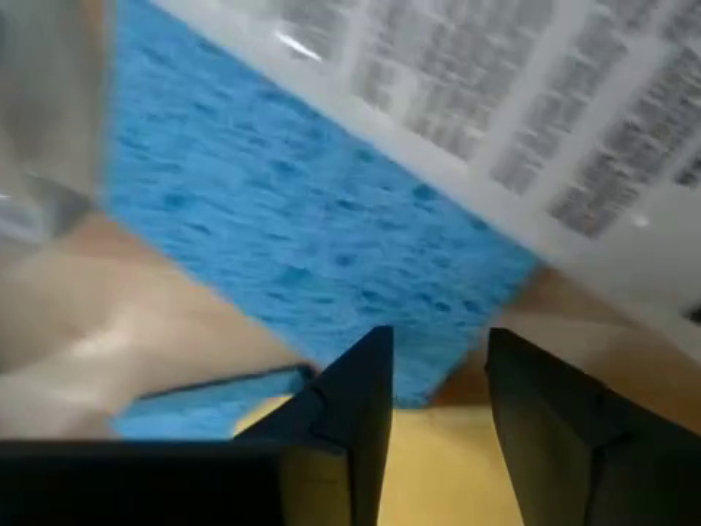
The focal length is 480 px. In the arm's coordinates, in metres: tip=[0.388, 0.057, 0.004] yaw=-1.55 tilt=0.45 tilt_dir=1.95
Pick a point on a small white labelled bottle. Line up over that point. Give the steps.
Small white labelled bottle: at (631, 146)
Spot straight below the gripper: (443, 346)
Error right in the image: about 0.028 m
Error up in the image: about 0.053 m
Image right, in the arm's axes = (cos(yaw), sin(yaw)) = (cos(-1.55), sin(-1.55)) = (0.021, -1.000)
Image up, in the arm's axes = (-sin(yaw), cos(yaw)) = (1.000, 0.021)
Move = error right * image right + error up * image up = 0.028 * (0.021, -1.000) + 0.053 * (1.000, 0.021) = (0.054, -0.027) m
Goal = tip + move = (0.388, 0.057) + (0.054, -0.027) = (0.442, 0.030) m
Length of the move = sqrt(0.054^2 + (-0.027)^2) = 0.060 m
Already lined up (within 0.02 m)? 0.060 >= 0.02, so no
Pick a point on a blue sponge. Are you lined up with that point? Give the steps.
Blue sponge: at (295, 219)
Spot straight below the gripper: (443, 346)
Error right in the image: about -0.032 m
Error up in the image: about 0.028 m
Image right, in the arm's axes = (cos(yaw), sin(yaw)) = (cos(-1.55), sin(-1.55)) = (0.021, -1.000)
Image up, in the arm's axes = (-sin(yaw), cos(yaw)) = (1.000, 0.021)
Move = error right * image right + error up * image up = -0.032 * (0.021, -1.000) + 0.028 * (1.000, 0.021) = (0.027, 0.033) m
Goal = tip + move = (0.388, 0.057) + (0.027, 0.033) = (0.415, 0.090) m
Length of the move = sqrt(0.027^2 + 0.033^2) = 0.043 m
Lined up (within 0.02 m)? 0.043 >= 0.02, so no
